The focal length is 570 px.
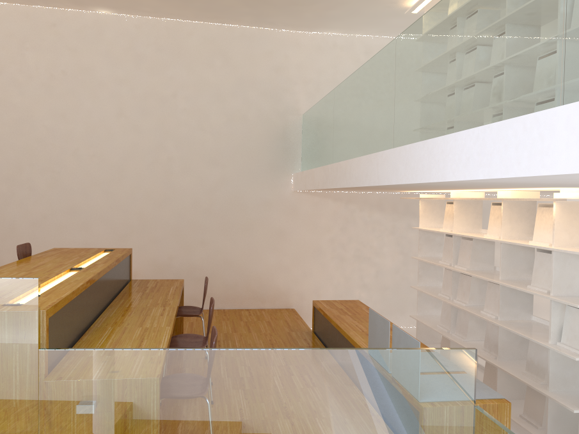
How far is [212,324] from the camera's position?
6.44 meters

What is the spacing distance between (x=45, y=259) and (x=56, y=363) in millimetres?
2353

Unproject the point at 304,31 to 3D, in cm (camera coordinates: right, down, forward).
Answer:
(20, -240, 734)

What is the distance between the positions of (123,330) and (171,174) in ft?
12.6

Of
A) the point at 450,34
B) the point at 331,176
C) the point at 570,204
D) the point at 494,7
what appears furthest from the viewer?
the point at 331,176

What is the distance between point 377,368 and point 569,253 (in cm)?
174

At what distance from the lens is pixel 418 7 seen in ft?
20.1

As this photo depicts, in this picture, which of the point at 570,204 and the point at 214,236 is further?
the point at 214,236

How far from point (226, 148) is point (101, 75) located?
1.77 meters

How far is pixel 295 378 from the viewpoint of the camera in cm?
260

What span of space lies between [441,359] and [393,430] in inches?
15.7

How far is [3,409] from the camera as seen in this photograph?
251cm

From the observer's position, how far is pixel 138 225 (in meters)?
7.15

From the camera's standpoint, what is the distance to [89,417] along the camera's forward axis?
254cm

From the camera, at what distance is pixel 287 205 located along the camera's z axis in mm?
7421

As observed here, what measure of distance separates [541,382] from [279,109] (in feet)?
15.2

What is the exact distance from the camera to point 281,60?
734 centimetres

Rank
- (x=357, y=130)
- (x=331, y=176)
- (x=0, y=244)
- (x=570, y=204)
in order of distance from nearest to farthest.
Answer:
(x=570, y=204)
(x=357, y=130)
(x=331, y=176)
(x=0, y=244)

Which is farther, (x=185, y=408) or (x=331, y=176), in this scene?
(x=331, y=176)

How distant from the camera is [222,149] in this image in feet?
23.8

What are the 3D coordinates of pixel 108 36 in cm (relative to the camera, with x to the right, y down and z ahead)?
(-224, -223, 701)

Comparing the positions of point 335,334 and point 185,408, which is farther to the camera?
point 335,334

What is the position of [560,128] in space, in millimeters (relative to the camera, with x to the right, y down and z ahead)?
(877, -285, 1844)
